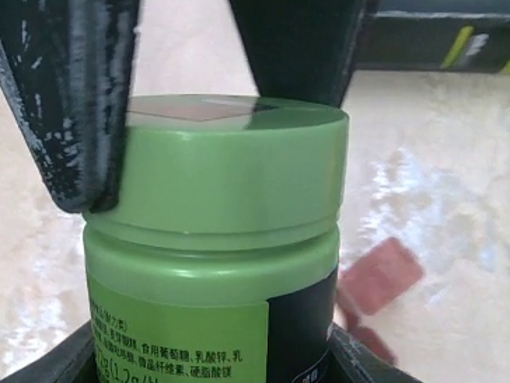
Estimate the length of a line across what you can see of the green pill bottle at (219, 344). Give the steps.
Actual size ≈ 4.4 cm
Edge pixels: (94, 334), (326, 353)
Size in the image = sqrt((326 - 94)^2 + (353 - 334)^2) = 233 px
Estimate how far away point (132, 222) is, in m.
0.085
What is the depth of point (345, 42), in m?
0.102
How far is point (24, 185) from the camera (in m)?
0.345
